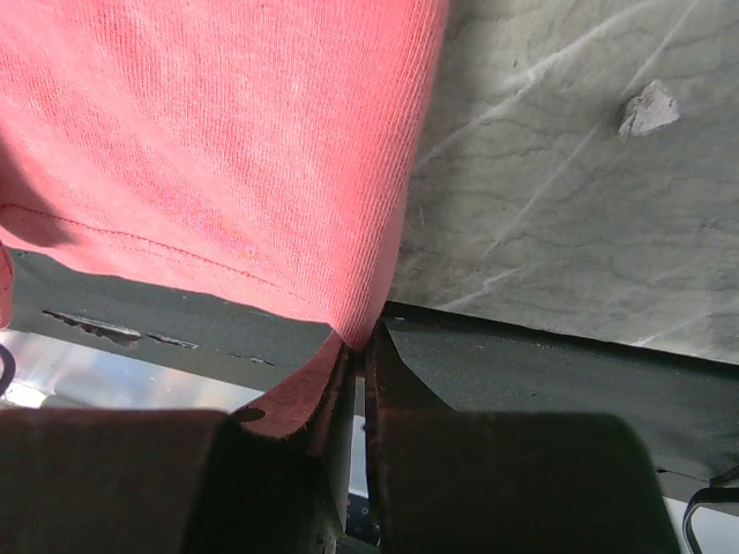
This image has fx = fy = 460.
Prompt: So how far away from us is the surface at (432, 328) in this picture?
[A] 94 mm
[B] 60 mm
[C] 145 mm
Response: [C] 145 mm

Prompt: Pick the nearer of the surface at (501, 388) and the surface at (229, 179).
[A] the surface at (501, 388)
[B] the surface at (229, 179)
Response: [B] the surface at (229, 179)

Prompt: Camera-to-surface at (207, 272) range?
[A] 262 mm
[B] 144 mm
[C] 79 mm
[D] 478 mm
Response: [B] 144 mm

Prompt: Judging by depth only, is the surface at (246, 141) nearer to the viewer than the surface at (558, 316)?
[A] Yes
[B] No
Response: [A] Yes

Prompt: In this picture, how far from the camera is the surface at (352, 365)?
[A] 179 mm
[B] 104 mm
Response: [B] 104 mm

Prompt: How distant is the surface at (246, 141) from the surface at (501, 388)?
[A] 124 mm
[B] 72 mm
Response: [A] 124 mm

